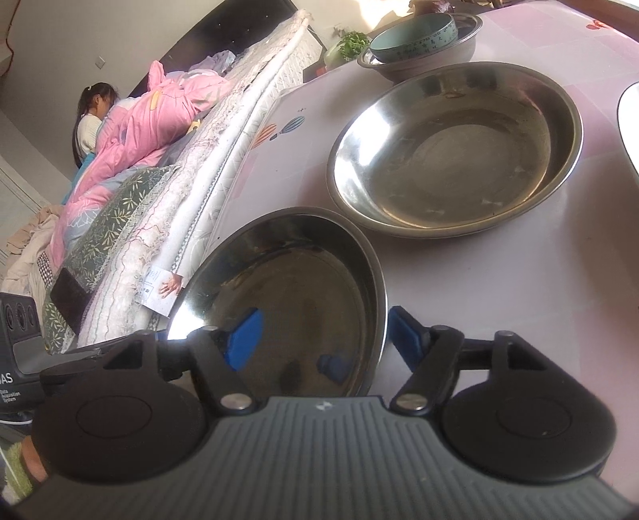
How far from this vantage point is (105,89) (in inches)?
50.44

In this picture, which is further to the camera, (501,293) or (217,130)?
(217,130)

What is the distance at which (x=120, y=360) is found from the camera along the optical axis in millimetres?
64

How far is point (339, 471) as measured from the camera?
3.7 cm

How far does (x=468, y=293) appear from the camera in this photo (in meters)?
0.152

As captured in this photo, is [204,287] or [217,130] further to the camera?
[217,130]

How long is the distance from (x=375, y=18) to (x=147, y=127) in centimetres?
156.2

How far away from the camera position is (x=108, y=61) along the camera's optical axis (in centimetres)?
164.2

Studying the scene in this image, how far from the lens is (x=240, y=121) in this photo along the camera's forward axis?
0.633 meters

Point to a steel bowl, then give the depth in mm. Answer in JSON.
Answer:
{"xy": [435, 56], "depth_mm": 240}

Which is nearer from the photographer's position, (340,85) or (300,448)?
(300,448)

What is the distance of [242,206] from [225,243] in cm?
16.0

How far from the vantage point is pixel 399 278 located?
0.603ft

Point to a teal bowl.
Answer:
[415, 35]

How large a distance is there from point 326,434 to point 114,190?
95.0cm

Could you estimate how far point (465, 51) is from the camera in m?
0.248

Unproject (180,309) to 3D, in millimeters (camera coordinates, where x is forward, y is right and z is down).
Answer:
(204, -110, 50)

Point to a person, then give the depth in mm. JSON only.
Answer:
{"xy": [92, 120], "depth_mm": 1196}

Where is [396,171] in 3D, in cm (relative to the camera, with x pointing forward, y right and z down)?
(23.2, 5.9, -5.8)

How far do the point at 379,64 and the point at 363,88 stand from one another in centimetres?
8.3
